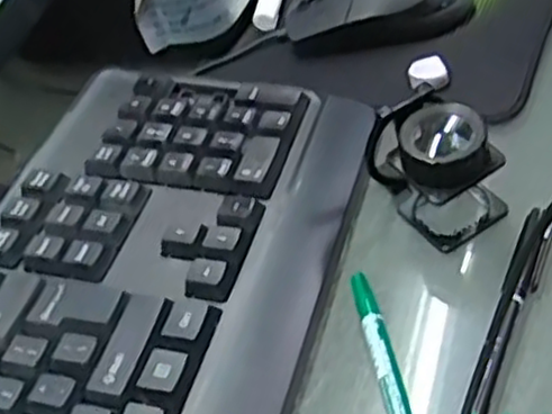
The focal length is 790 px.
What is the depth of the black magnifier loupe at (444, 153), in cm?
36.8
